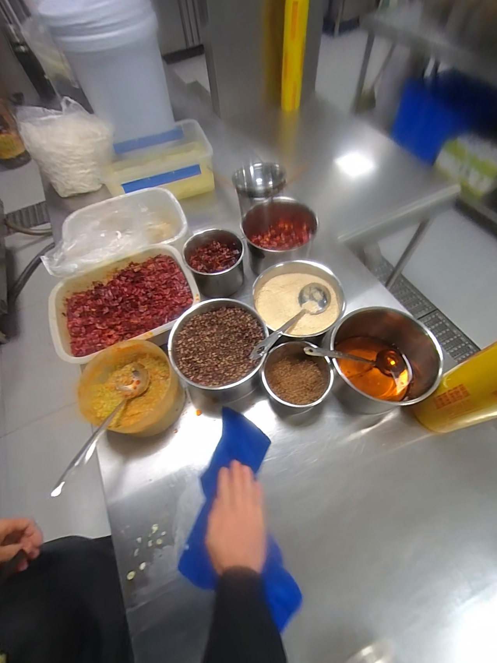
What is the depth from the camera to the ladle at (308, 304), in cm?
57.1
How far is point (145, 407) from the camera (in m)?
0.515
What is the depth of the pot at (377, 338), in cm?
55.4
